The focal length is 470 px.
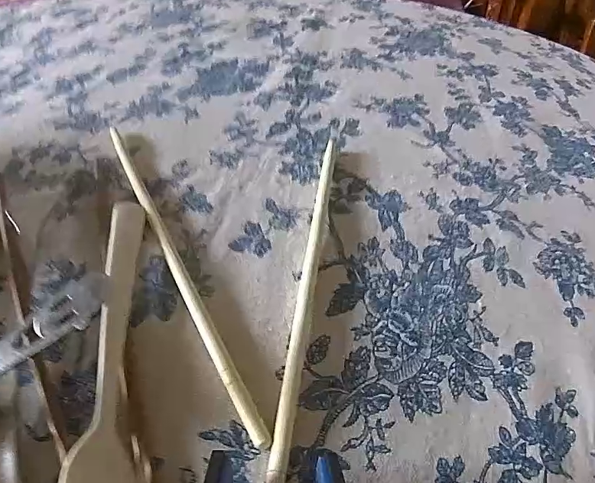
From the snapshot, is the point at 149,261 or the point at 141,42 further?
the point at 141,42

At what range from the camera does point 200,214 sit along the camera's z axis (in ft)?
0.665

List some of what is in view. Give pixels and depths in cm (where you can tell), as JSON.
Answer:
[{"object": "table", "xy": [507, 295], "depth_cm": 18.1}, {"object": "metal fork", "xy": [25, 341]}, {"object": "cream fork", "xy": [109, 448], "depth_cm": 12.1}]

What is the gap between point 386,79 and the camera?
1.036ft

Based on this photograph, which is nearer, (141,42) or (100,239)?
(100,239)

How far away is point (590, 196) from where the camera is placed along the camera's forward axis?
24.3 centimetres

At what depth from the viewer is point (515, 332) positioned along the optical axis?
0.548 feet

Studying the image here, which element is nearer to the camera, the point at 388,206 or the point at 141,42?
the point at 388,206

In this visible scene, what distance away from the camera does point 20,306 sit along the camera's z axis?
16.3 centimetres

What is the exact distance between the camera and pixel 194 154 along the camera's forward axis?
9.29 inches

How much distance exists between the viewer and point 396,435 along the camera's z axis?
0.135 m

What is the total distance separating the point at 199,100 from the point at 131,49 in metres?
0.128

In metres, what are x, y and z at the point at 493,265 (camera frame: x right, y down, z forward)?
(0.085, 0.007, 0.192)

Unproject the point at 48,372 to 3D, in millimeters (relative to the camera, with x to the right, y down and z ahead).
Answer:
(-87, 42, 144)

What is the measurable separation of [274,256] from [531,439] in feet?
0.387

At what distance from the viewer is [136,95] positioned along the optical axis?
0.287 metres

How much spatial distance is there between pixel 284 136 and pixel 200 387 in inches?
5.93

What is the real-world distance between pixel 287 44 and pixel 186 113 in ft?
0.432
